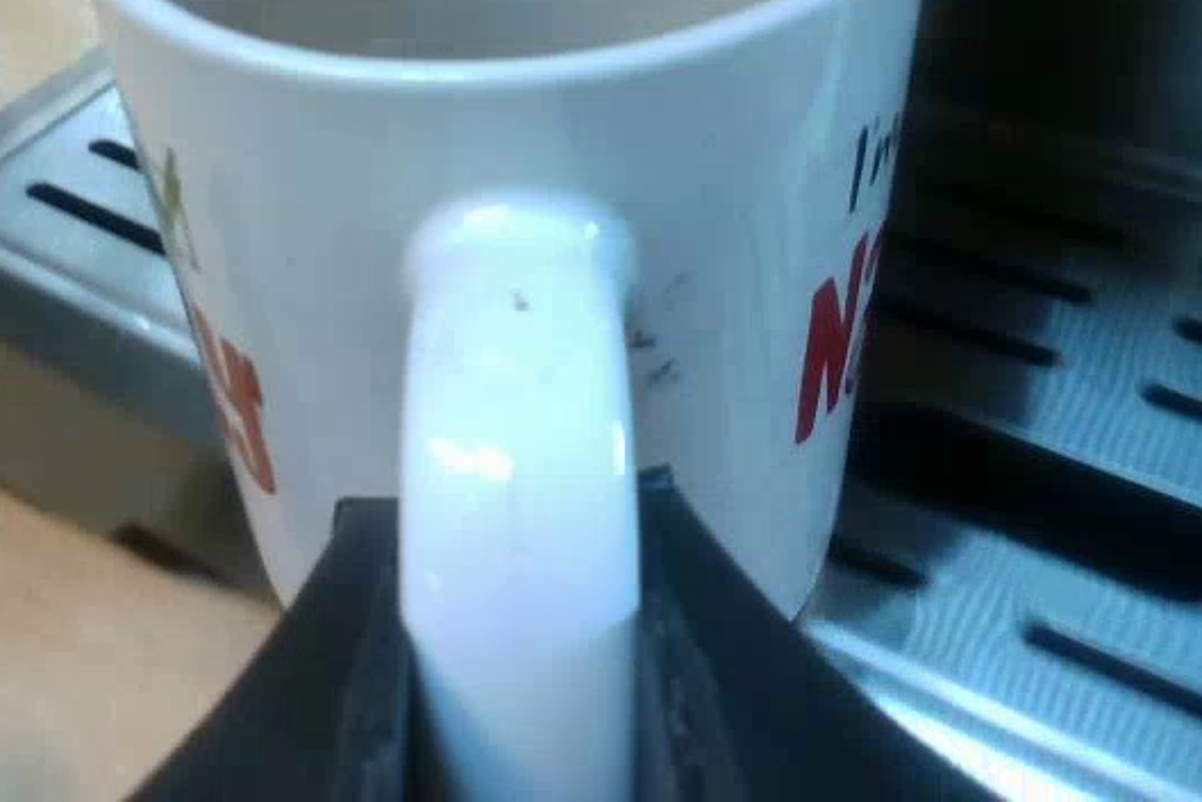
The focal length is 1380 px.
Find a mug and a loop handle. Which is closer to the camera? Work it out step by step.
Mug: at (505, 123), depth: about 11.3 cm
Loop handle: at (516, 464), depth: about 9.2 cm
Compare the depths: 9.2 < 11.3
Closer to the camera: loop handle
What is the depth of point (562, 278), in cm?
10.8
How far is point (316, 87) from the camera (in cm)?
11.4
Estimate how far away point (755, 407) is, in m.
0.145
